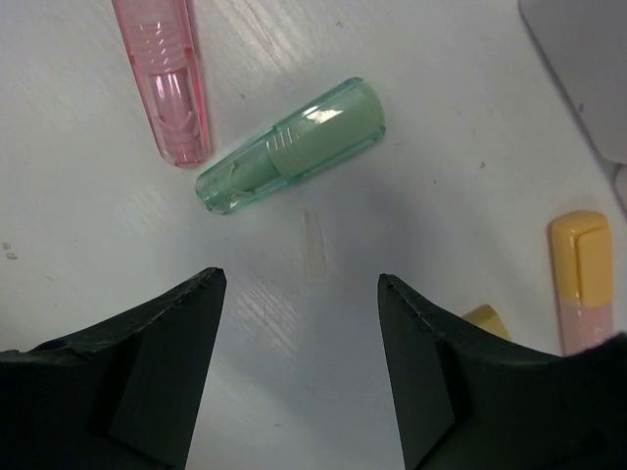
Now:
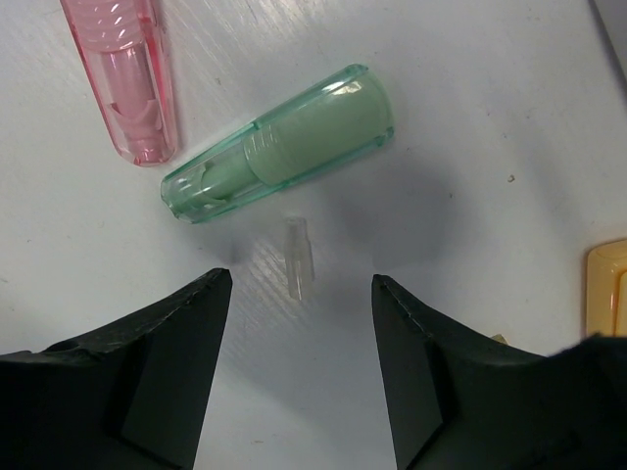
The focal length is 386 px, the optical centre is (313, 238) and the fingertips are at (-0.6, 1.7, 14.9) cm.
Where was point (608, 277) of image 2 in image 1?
[569, 243]
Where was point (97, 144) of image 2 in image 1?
[141, 151]
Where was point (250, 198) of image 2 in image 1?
[271, 189]
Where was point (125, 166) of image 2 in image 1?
[166, 168]
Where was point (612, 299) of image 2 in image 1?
[574, 261]
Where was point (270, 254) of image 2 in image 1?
[286, 241]
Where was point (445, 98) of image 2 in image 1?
[424, 102]
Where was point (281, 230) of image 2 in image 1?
[295, 218]
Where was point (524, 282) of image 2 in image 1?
[503, 255]
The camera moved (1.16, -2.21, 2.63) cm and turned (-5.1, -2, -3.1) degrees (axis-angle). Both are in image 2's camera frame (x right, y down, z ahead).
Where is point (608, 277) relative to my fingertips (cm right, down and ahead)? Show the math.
Same point in image 1: (569, 243)
Lens distortion: small
With the camera's turn undone = (569, 243) rotated by (5.1, 2, 3.1) degrees = (589, 223)
Shift in y = 223 - 277 = -54 px
Pixels from centre = 223 - 238 = -15 px
Depth = (focal length × move down - pixels from centre × move ahead) / shift = (386 × (-2.21) - (-15) × 2.63) / (-54) = (-853.06 - (-39.45)) / (-54) = -813.61 / (-54) = 15.1 cm
Right of the camera ≈ 11.7 cm
Down from the camera ≈ 1.6 cm
Offset = (right, down, depth) - fingertips = (11.7, 1.6, 15.1) - (-0.6, 1.7, 14.9) = (12.3, -0.1, 0.2) cm
Would the fingertips close on that exact spot? no
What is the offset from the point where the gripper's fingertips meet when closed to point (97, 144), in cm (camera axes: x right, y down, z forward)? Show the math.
Same point in image 1: (141, 151)
Lens distortion: small
With the camera's turn undone = (141, 151) rotated by (5.1, 2, 3.1) degrees = (159, 107)
Shift in x = 159 - 97 = 62 px
Pixels from centre = 159 - 313 = -154 px
Depth = (focal length × move right - pixels from centre × move ahead) / shift = (386 × 1.16 - (-154) × 2.63) / 62 = (447.76 - (-405.02)) / 62 = 852.78 / 62 = 13.8 cm
Right of the camera = (x - centre x) × depth / focal length = (97 - 313) × 13.8 / 386 = -7.7 cm
Down from the camera = (y - centre y) × depth / focal length = (144 - 238) × 13.8 / 386 = -3.4 cm
Offset = (right, down, depth) - fingertips = (-7.7, -3.4, 13.8) - (-0.6, 1.7, 14.9) = (-7.1, -5.1, -1.1) cm
Would the fingertips close on that exact spot? no
